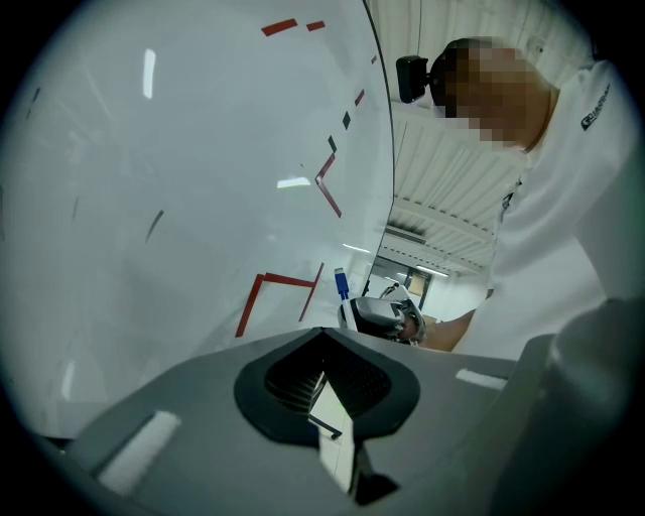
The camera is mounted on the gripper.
distance to the surface at (433, 224) minus distance to the surface at (361, 173):
238 cm
distance to the surface at (395, 292) minus distance to the surface at (223, 239):
14 cm
distance to the surface at (438, 151) minus distance to the surface at (368, 227):
82 cm
the surface at (415, 239) distance from viewpoint:
333 cm
Euclidean the surface at (361, 173)–the surface at (415, 239):
370 cm
real distance the surface at (438, 151) to the surface at (433, 224):
175 cm
